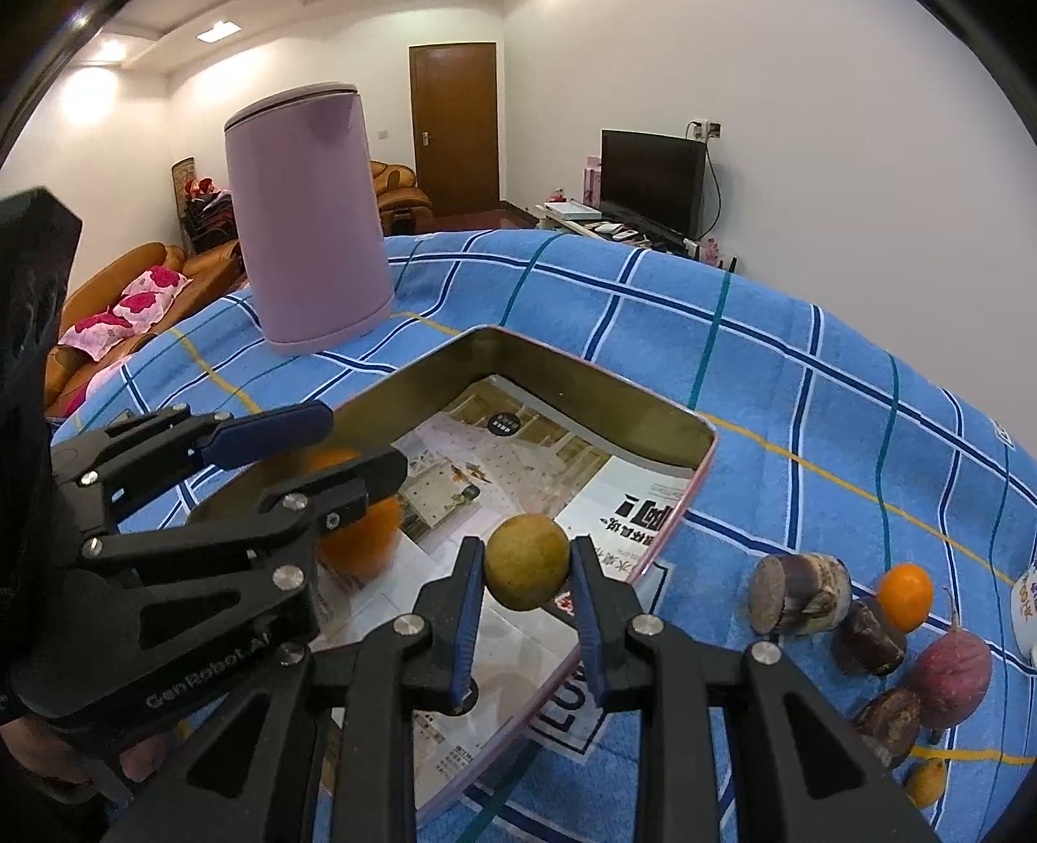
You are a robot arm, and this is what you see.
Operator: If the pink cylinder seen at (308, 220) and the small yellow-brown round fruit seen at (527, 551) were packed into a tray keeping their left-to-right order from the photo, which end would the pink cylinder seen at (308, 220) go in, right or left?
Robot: left
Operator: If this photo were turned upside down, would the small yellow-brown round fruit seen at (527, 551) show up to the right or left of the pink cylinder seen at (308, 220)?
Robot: left
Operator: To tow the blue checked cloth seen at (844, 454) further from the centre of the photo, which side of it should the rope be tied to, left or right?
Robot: right
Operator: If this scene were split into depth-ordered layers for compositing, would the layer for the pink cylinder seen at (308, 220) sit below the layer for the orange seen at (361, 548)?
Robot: yes
